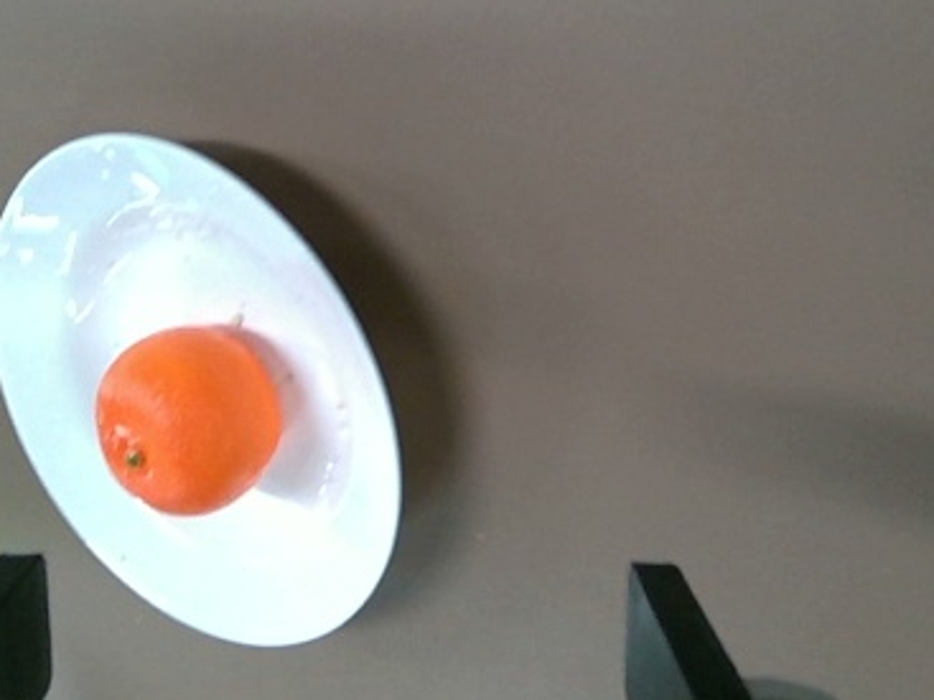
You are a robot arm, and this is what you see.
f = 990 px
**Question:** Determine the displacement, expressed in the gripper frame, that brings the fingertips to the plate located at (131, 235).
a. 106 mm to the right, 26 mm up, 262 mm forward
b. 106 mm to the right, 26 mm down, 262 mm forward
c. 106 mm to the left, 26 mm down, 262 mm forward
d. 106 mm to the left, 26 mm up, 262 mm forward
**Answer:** d. 106 mm to the left, 26 mm up, 262 mm forward

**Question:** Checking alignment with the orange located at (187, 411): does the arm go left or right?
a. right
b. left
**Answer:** b. left

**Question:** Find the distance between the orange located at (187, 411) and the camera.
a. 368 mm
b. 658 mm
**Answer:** a. 368 mm

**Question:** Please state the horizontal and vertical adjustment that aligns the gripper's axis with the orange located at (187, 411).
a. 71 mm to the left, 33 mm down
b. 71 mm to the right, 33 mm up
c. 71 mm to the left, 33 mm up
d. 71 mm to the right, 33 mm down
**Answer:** a. 71 mm to the left, 33 mm down

